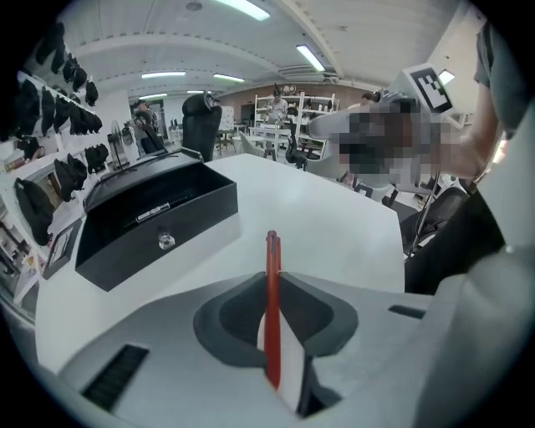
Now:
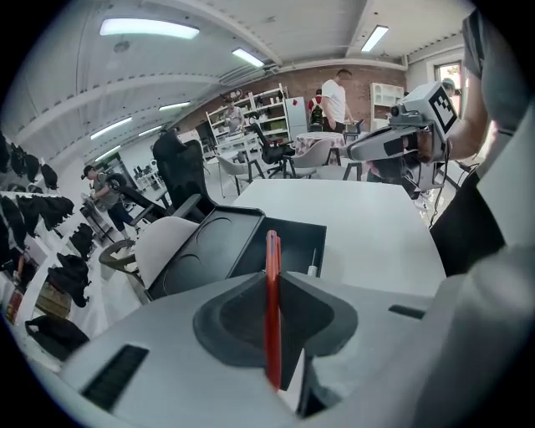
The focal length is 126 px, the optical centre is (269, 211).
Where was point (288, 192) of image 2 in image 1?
[261, 169]
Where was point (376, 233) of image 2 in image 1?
[313, 234]
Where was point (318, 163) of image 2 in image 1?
[332, 176]
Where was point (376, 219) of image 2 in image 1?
[329, 222]
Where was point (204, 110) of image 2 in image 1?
[255, 93]
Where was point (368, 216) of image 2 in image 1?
[321, 214]
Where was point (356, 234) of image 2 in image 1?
[285, 222]
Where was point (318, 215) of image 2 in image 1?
[265, 192]
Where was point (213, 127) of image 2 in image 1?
[257, 111]
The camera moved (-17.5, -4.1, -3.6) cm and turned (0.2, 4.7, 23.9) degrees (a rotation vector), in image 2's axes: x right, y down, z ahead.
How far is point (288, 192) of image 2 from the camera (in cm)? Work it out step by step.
Match in image 1: (261, 169)
Lens distortion: small
Without the rotation = (261, 169) rotated by (-0.2, -4.7, -23.9) degrees = (234, 178)
Shift in x = 234 - 288 = -54 px
Pixels from centre = 234 - 269 = -35 px
Depth = (focal length * move right - pixels from centre * move ahead) / shift = (126 * (-17.5) - (-35) * (-3.6)) / (-54) = (-2205 - 126) / (-54) = -2331 / (-54) = 43.2 cm
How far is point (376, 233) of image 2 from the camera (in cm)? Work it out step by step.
Match in image 1: (313, 234)
Lens distortion: too large to triangulate
Estimated depth: about 22.8 cm
